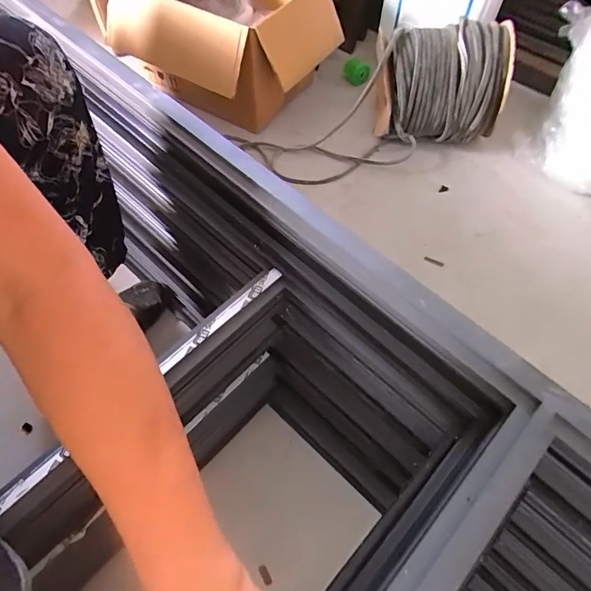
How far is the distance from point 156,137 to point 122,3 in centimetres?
71.2

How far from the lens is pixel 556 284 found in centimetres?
88.1

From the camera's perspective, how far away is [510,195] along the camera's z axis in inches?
38.14

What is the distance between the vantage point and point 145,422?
24.5 centimetres

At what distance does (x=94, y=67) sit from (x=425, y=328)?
59.1cm

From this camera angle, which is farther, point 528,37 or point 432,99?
point 528,37

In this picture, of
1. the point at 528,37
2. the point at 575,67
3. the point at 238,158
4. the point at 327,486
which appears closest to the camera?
the point at 238,158

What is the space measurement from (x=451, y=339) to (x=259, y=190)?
0.858ft

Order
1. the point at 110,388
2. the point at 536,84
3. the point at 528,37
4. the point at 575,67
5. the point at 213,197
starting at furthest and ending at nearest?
the point at 536,84 → the point at 528,37 → the point at 575,67 → the point at 213,197 → the point at 110,388

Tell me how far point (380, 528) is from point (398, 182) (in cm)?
79.8

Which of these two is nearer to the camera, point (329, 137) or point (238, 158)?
point (238, 158)

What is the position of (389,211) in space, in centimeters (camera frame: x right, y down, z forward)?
(21.3, -19.2, 93.4)

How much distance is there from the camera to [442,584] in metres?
0.290

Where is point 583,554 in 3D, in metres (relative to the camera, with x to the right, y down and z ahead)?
(0.276, 0.248, 0.394)

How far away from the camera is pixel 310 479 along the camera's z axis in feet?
2.524

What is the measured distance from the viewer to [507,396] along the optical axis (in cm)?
36.4

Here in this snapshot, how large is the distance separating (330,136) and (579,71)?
0.558 metres

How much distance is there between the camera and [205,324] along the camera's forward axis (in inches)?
18.23

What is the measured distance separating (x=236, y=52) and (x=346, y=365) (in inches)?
29.71

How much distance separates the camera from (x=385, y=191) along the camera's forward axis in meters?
0.964

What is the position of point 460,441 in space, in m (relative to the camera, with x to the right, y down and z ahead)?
(0.155, 0.137, 0.387)

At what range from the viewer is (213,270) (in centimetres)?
63.8

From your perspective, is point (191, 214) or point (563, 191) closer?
point (191, 214)
